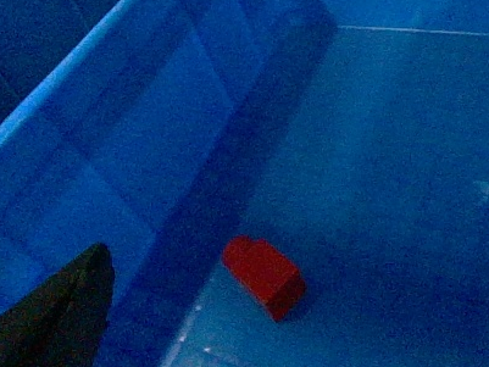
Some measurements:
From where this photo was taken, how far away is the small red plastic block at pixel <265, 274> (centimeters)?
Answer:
About 33.1 cm from the camera.
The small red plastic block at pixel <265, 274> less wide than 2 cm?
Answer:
nope
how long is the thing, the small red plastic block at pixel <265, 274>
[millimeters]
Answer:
Probably 64 mm.
